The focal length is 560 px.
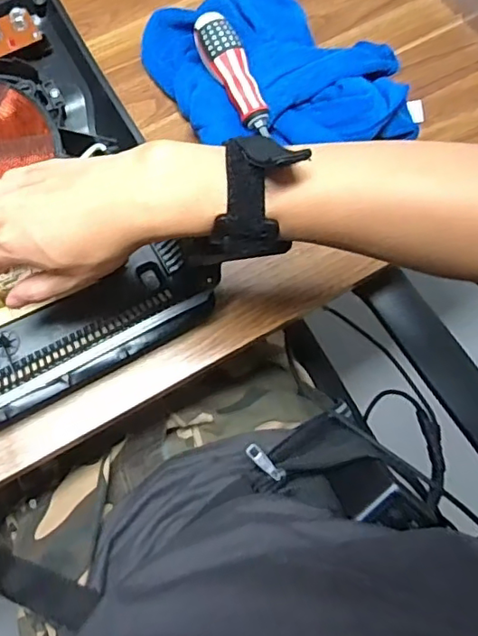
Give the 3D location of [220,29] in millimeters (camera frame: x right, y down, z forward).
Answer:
(-18, -256, 473)

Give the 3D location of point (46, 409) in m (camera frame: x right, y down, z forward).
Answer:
(-0.156, 0.072, 0.432)

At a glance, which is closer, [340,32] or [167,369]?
[167,369]

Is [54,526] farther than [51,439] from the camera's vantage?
Yes

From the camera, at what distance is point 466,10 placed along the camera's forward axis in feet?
1.981

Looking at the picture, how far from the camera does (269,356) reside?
0.687m

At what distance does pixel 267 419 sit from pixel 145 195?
34.4cm

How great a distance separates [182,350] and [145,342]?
1.26 inches

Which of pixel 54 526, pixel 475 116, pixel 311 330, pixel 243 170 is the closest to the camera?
pixel 243 170

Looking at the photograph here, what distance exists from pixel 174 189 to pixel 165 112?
24.3 cm

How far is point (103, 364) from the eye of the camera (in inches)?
17.38

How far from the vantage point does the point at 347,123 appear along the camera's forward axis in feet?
1.555

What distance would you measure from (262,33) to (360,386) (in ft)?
1.457

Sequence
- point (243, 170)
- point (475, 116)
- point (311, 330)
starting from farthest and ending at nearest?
point (311, 330), point (475, 116), point (243, 170)

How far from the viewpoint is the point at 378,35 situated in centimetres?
58.1

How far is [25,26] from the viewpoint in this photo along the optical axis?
0.451 m

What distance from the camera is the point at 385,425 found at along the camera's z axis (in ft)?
2.479

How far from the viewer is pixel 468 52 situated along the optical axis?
57.4cm

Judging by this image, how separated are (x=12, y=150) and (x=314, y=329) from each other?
0.475m

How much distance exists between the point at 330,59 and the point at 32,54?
0.899ft

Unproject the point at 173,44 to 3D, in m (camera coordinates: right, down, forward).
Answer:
(-0.066, -0.270, 0.520)

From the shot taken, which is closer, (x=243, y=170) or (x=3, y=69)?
(x=243, y=170)

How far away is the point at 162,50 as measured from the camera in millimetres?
520
